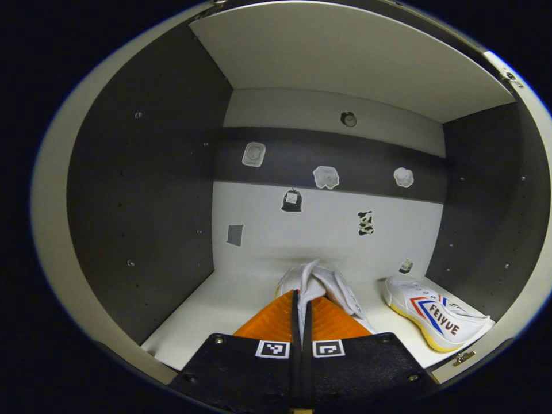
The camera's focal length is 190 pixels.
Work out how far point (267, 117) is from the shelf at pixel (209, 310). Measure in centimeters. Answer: about 36.5 centimeters
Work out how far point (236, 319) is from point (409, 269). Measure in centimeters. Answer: about 34.2 centimeters
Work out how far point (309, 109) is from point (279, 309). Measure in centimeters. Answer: about 34.2 centimeters
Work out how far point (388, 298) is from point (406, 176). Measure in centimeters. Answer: about 24.5 centimeters
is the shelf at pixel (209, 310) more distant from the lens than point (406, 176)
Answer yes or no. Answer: no
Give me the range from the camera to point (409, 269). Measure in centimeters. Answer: about 28.4 centimeters
